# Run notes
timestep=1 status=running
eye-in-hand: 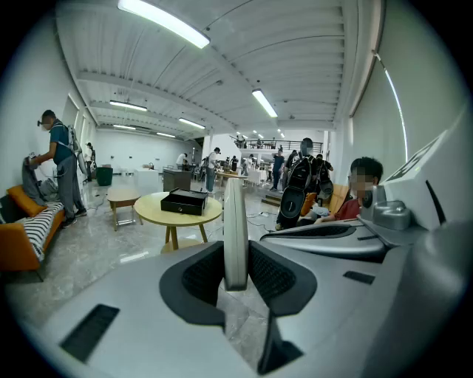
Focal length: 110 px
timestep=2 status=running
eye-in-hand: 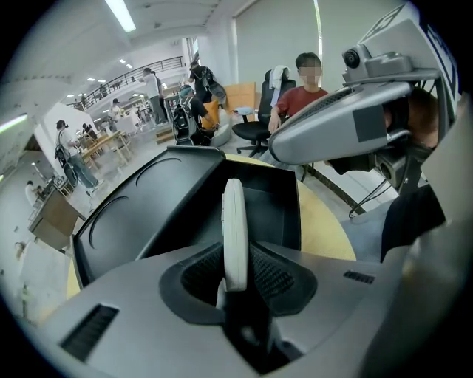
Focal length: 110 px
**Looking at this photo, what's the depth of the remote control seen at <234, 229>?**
roughly 3.7 inches

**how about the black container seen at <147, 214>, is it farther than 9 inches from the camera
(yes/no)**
no

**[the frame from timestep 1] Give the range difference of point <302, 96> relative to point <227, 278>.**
roughly 81.2 inches

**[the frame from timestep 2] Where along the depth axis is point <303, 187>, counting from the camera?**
roughly 9.0 inches

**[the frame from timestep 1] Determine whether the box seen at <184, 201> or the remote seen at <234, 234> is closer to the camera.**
the remote

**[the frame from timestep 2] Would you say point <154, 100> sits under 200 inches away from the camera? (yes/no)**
yes

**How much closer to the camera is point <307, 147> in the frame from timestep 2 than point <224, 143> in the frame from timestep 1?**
210.5 inches

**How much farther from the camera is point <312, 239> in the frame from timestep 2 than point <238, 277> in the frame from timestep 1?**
2.5 inches

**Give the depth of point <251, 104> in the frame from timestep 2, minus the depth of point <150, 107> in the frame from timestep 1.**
-39.6 inches

